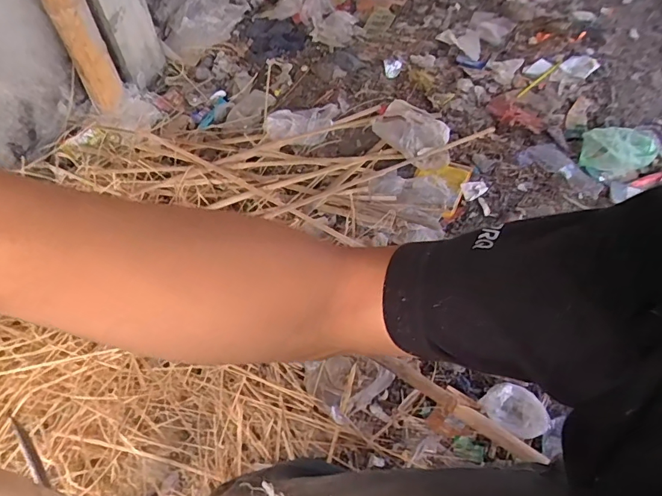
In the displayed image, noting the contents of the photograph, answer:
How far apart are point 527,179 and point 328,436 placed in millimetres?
748

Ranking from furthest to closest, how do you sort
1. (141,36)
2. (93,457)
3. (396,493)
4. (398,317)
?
(141,36) > (93,457) > (396,493) > (398,317)

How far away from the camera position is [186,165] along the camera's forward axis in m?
1.161

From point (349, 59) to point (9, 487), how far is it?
1.309 meters

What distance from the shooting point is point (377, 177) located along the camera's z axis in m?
1.123

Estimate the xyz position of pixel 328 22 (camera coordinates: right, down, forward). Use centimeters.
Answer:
(-0.9, -73.7, 150.3)

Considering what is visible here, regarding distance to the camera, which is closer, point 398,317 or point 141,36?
point 398,317

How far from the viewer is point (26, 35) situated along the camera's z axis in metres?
1.108

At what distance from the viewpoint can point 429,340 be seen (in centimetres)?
25.4

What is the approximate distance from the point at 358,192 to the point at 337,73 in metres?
0.454

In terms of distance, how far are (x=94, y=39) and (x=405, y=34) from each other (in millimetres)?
921

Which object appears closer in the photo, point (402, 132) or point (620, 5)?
point (402, 132)

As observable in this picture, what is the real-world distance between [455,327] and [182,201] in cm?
100.3

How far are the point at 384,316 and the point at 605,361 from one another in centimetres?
11.3

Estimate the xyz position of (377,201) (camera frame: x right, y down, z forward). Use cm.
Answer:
(11.2, -11.2, 110.5)

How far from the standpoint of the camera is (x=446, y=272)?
0.835ft

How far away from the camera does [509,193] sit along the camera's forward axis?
109.5 cm

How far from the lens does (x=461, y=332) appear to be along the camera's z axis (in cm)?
24.7

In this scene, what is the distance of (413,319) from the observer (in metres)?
0.250

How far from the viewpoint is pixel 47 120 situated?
3.990ft

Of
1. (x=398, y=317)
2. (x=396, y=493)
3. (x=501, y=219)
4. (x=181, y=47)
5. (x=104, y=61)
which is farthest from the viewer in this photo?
(x=181, y=47)

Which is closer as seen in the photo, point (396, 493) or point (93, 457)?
point (396, 493)

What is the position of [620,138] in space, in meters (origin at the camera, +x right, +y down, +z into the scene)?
(0.705, -0.266, 1.121)
